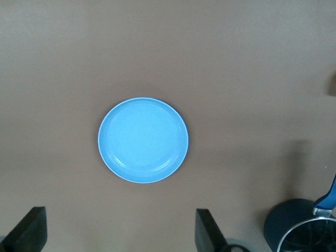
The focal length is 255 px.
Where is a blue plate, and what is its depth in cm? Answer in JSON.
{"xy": [143, 140], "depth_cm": 58.1}
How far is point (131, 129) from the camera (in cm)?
57.5
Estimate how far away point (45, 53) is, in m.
0.54
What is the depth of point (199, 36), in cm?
52.4
